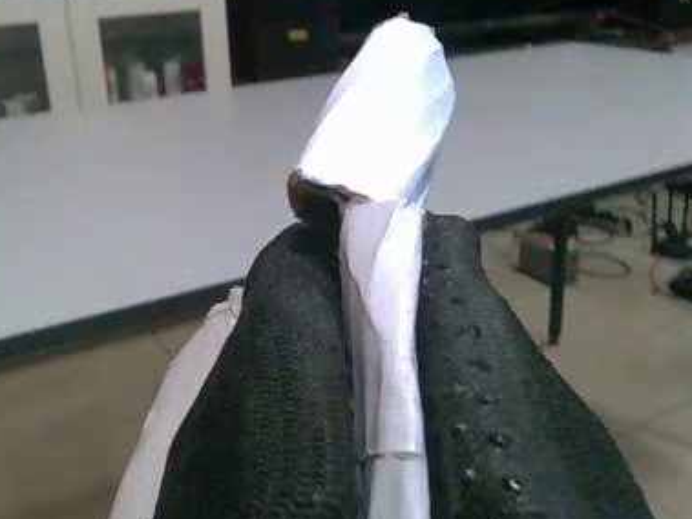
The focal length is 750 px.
I need to know: is point 431,450 over 30 millimetres from the camera? Yes or no? yes
Give me the depth of point 552,401. (Unit: mm) Digits only. 62
At what distance from the camera does point 413,417 appear in mm? Digits only. 65
What's the depth to point 481,328 in mm? Digits only. 67
Is point 362,196 at less than 32 millimetres from the camera? Yes or no? no
What is the true 3D distance from point 386,66 to point 431,450 in mm? Digits only. 47
Determine whether point 386,66 is positioned at a distance of less than 45 millimetres from the camera. Yes or no? no
